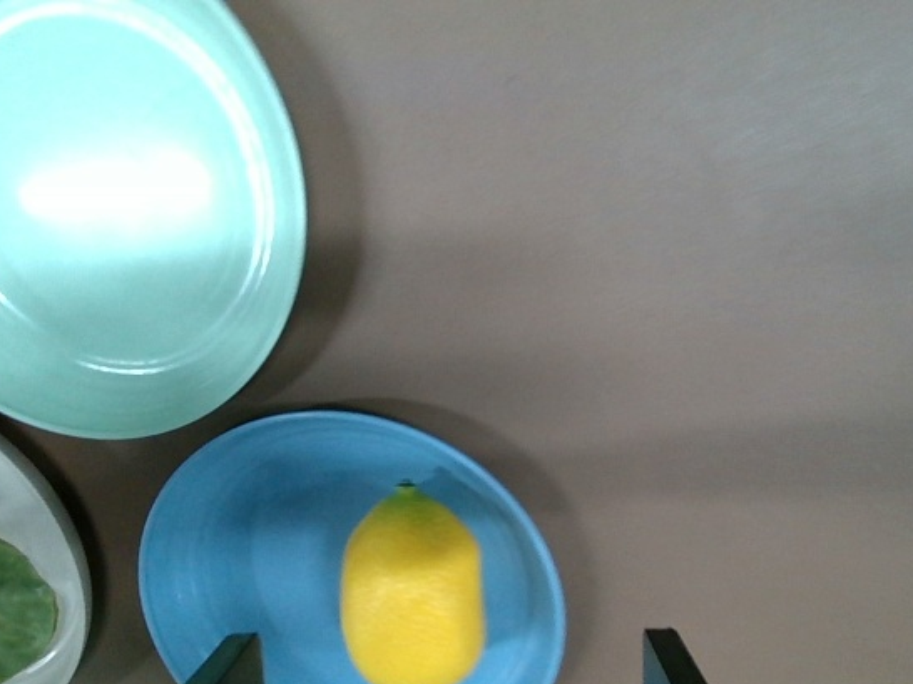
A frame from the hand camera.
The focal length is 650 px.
<question>As seen in the frame, on which horizontal side of the fingertips is the blue plate at pixel (253, 519)?
a: left b: right</question>
<answer>a: left</answer>
<question>If you had to move the lemon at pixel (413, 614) by hand to line it up with the gripper, which sideways direction in the image would you move it?
a: left b: right</question>
<answer>b: right</answer>
